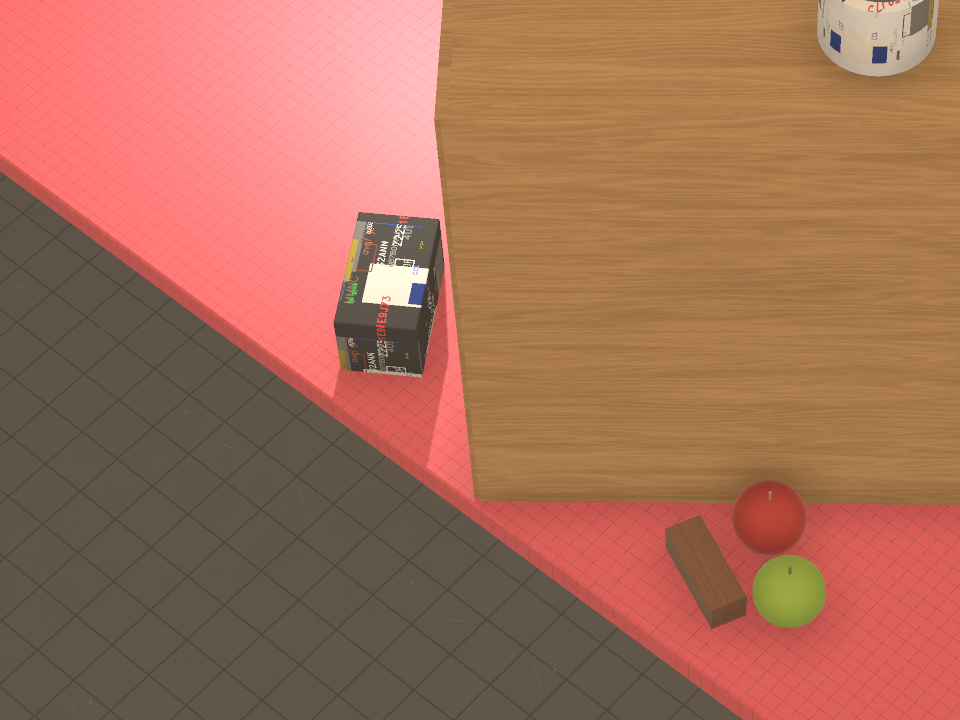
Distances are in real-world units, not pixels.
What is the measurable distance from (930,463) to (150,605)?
1173mm

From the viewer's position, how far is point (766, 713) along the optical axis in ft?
8.417

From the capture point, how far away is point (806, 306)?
245.5 centimetres

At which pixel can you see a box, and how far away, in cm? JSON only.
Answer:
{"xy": [389, 294], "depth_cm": 274.9}

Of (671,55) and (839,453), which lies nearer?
(671,55)

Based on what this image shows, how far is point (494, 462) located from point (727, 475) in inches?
7.75

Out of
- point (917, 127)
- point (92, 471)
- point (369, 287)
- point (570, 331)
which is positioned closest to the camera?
point (917, 127)

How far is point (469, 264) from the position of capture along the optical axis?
2432mm

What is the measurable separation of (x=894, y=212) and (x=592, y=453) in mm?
401

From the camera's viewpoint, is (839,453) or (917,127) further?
(839,453)

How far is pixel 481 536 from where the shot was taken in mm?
3539

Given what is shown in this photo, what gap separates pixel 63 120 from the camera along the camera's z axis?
9.783 feet

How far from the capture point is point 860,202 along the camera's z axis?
7.701ft

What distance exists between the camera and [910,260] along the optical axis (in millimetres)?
2402

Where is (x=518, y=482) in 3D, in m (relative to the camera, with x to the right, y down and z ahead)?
(0.033, 0.104, 2.677)

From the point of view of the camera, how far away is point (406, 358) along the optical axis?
9.060 ft

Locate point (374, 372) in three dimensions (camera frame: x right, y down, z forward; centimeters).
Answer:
(-9.3, 1.1, 278.7)

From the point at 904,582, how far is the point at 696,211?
44.3 centimetres
